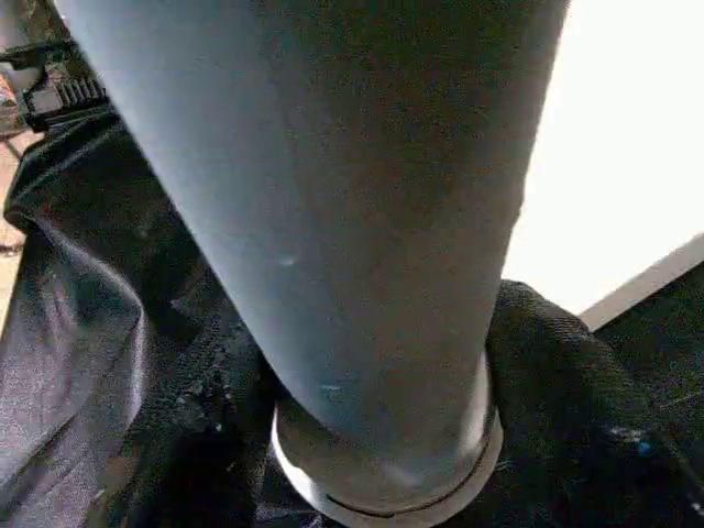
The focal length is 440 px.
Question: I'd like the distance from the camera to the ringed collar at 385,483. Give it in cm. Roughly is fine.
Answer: 9 cm

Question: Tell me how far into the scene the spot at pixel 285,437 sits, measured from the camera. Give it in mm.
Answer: 90 mm

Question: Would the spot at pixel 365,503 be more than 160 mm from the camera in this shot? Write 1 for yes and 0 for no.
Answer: 0

